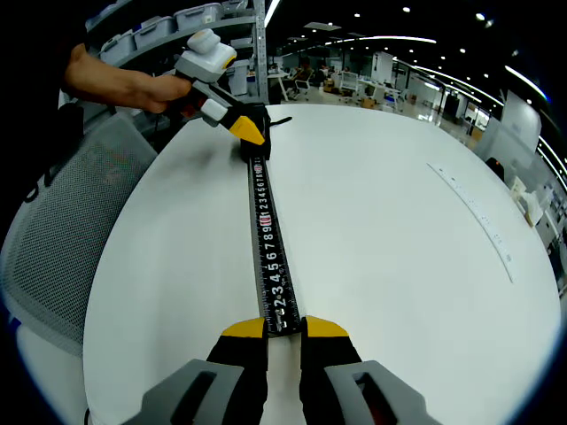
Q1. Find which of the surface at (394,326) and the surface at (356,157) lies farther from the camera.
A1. The surface at (356,157).

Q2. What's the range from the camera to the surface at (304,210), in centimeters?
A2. 20 centimeters.

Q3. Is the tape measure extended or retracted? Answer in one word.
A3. Extended

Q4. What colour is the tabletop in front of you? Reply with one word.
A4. White

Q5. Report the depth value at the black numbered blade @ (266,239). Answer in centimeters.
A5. 16 centimeters.

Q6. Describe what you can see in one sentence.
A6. My gripper is at the end of a black tape measure stretched across a white table, while a person's hand holds another yellow-tipped gripper at the far end, with an office-like space in the background.

